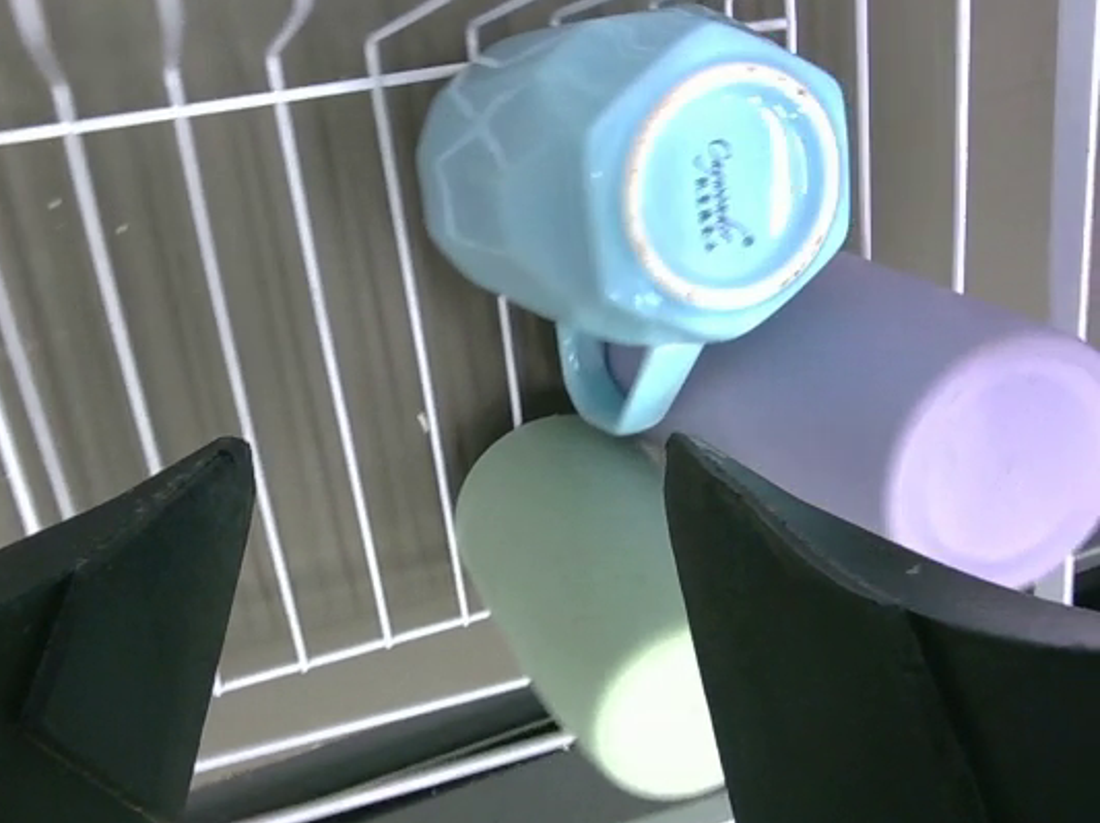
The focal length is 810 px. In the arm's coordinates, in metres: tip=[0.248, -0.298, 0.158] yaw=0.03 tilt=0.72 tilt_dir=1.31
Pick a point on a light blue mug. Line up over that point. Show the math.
Light blue mug: at (634, 174)
Going straight down, the gripper lands at: (367, 338)
Offset right in the image ≈ 0.036 m
Offset up in the image ≈ 0.050 m
Image right, in the arm's axes = (cos(yaw), sin(yaw)) = (cos(0.03), sin(0.03)) = (1.000, 0.030)
Image up, in the arm's axes = (-sin(yaw), cos(yaw)) = (-0.030, 1.000)
Move = offset right · image right + offset up · image up = 0.036 · (1.000, 0.030) + 0.050 · (-0.030, 1.000) = (0.034, 0.051) m
New position = tip + move = (0.248, -0.298) + (0.034, 0.051) = (0.282, -0.247) m
Distance to move = √(0.034² + 0.051²) = 0.061 m
Lined up before moving (within 0.02 m)? 0.061 ≥ 0.02, so no
